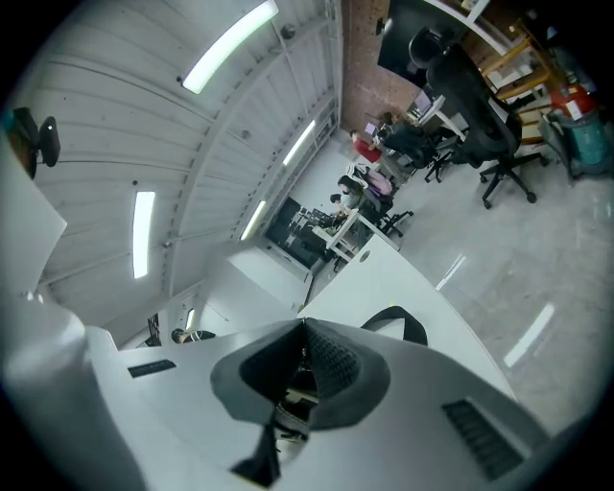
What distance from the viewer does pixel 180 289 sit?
107.45 inches

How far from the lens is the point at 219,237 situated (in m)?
3.21

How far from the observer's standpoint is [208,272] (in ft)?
10.84

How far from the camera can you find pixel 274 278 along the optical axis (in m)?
3.73

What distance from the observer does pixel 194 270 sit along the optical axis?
2.95 metres

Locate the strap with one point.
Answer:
(413, 329)

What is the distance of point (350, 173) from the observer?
171.7cm

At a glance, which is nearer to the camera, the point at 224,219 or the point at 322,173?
the point at 224,219

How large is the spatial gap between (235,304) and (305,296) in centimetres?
185.7

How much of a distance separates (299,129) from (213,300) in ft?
15.88

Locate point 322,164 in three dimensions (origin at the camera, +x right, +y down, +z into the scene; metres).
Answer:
(0.468, -2.558, 3.908)

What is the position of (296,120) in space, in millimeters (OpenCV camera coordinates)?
(-225, -2867, 2538)

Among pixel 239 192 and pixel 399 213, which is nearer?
pixel 399 213

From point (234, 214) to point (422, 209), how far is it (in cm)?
370.5

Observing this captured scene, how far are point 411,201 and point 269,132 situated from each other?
9.270 feet

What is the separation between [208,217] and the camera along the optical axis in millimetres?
2481

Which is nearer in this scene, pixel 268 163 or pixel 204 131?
pixel 204 131

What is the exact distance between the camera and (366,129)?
9.308 ft
